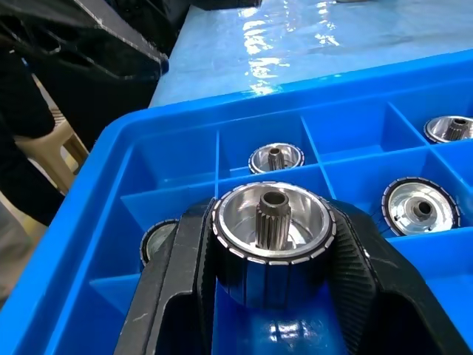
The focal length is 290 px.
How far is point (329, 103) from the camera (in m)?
0.16
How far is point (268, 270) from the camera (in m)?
0.07
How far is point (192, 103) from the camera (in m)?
0.17
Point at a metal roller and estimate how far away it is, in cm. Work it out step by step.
Location: (273, 239)
Opposite edges: (274, 182), (274, 308)
Apparent size = 308 - 182 = 126 px
True size ≈ 3.6 cm
Depth = focal length * true size / apparent size = 290 * 3.6 / 126 = 8.3 cm
